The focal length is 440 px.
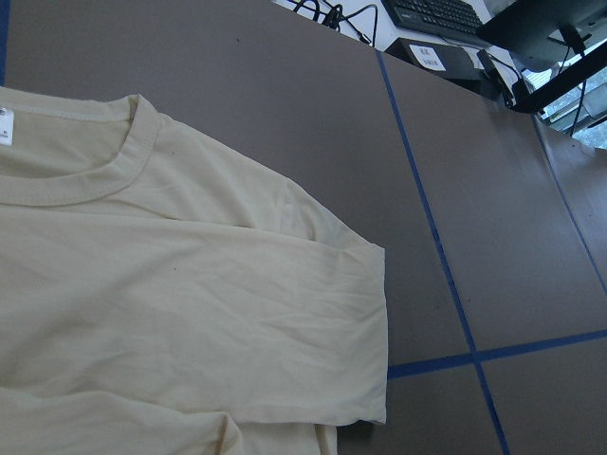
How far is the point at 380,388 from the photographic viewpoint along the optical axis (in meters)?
0.323

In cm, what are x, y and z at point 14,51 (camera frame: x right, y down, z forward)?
(-18.8, -11.6, 28.4)

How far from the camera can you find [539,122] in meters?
0.835

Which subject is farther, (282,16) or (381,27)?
(381,27)

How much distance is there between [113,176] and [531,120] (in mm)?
780

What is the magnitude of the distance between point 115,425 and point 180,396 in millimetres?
37

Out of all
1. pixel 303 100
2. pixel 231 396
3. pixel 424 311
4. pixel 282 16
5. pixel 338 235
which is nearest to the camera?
pixel 231 396

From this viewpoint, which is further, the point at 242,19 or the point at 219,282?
the point at 242,19

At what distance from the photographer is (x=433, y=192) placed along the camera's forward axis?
0.511 metres

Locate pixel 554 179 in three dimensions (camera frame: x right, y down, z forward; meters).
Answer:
(0.431, -0.087, 0.758)

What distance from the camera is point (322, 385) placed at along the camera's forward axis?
299mm

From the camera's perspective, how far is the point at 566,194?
76.0cm

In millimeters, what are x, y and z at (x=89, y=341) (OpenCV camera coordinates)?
(-115, 60, 236)

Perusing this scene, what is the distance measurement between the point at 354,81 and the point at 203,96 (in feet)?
0.699

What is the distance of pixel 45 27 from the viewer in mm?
305

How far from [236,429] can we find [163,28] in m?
0.317

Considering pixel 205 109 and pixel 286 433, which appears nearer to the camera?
pixel 286 433

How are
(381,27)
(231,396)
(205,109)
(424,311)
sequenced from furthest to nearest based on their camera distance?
1. (381,27)
2. (424,311)
3. (205,109)
4. (231,396)

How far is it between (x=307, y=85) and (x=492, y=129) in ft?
1.233

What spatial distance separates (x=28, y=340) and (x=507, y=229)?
54.5cm

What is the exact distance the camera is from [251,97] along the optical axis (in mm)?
399

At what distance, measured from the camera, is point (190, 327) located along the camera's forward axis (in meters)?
0.271

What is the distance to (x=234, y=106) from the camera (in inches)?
14.99
